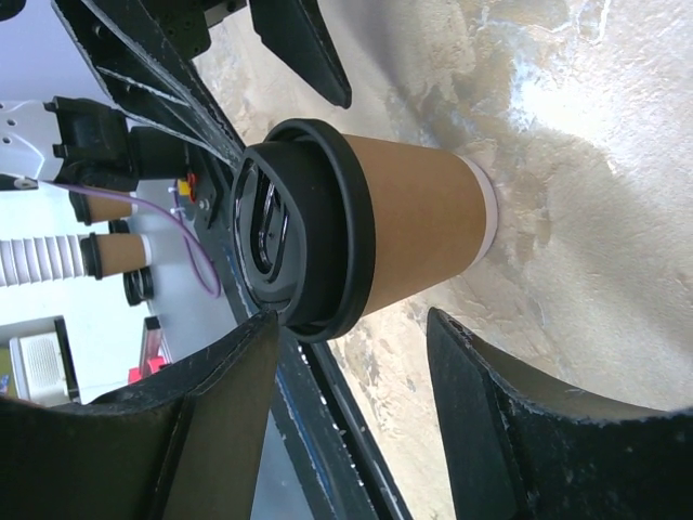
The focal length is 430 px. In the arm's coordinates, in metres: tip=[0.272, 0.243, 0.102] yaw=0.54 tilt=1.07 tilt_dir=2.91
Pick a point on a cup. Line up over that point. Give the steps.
Cup: pixel (417, 222)
Spot straight below the gripper: (351, 317)
Gap right in the picture: about 0.000 m
Gap up in the picture: about 0.031 m
Picture right, in the arm's axes = (cos(yaw), sin(yaw)) = (cos(0.54), sin(0.54)) = (0.858, 0.514)
Picture up, in the arm's axes = (-sin(yaw), cos(yaw)) = (-0.514, 0.858)
Move = gap right * picture right + gap up * picture up = 0.000 * (0.858, 0.514) + 0.031 * (-0.514, 0.858) = (-0.016, 0.027) m
Target = tip + move = (0.272, 0.243) + (-0.016, 0.027) = (0.256, 0.270) m
Length of the move = sqrt((-0.016)^2 + 0.027^2) = 0.031 m
Already lined up (within 0.02 m)? 0.031 >= 0.02, so no
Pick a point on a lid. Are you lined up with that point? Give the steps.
Lid: pixel (298, 244)
Spot straight below the gripper: (351, 317)
Gap right in the picture: about -0.012 m
Gap up in the picture: about 0.026 m
Picture right, in the arm's axes = (cos(yaw), sin(yaw)) = (cos(0.54), sin(0.54)) = (0.858, 0.514)
Picture up, in the arm's axes = (-sin(yaw), cos(yaw)) = (-0.514, 0.858)
Move = gap right * picture right + gap up * picture up = -0.012 * (0.858, 0.514) + 0.026 * (-0.514, 0.858) = (-0.024, 0.016) m
Target = tip + move = (0.272, 0.243) + (-0.024, 0.016) = (0.248, 0.259) m
Length of the move = sqrt((-0.024)^2 + 0.016^2) = 0.029 m
Lined up (within 0.02 m)? 0.029 >= 0.02, so no
